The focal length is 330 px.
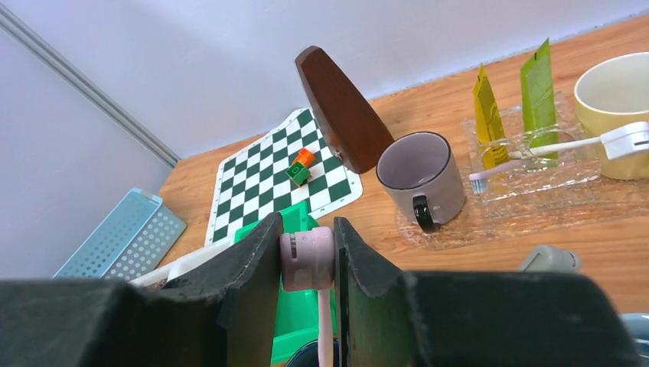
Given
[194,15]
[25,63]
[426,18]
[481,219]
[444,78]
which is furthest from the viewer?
[25,63]

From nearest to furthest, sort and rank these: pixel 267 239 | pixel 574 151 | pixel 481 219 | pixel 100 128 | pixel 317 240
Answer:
pixel 267 239
pixel 317 240
pixel 574 151
pixel 481 219
pixel 100 128

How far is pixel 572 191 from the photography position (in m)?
0.342

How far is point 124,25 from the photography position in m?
0.699

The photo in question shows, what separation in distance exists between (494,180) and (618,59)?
157 mm

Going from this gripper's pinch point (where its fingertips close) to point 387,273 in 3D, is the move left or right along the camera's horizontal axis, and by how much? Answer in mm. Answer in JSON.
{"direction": "right", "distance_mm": 22}

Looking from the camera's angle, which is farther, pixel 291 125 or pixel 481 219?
pixel 291 125

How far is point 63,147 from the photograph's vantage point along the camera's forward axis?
79.4 centimetres

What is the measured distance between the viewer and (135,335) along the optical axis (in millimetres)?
36

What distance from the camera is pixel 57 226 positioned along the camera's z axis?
29.86 inches

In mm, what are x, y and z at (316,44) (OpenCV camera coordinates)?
(-9, -265, 633)

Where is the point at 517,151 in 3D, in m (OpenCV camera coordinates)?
(0.197, -0.030, 0.327)

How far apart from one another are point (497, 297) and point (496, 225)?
1.271ft

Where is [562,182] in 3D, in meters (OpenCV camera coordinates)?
(0.226, 0.001, 0.306)

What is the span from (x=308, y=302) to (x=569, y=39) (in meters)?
0.550

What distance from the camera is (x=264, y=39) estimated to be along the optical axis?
0.650 metres

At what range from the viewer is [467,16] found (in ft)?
1.753

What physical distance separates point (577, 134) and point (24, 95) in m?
1.033

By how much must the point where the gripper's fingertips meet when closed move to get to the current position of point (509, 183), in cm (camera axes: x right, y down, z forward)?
(18.8, -1.6, 16.7)

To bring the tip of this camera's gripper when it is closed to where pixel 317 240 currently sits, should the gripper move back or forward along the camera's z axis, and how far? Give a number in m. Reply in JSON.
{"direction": "back", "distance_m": 0.020}

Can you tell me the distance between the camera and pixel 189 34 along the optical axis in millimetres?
678

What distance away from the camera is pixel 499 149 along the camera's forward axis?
34.0cm

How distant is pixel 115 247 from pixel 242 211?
391 mm

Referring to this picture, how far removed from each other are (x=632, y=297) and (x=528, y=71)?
212 mm

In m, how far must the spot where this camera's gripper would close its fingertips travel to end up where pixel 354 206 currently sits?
0.362

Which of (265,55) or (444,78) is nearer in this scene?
(444,78)
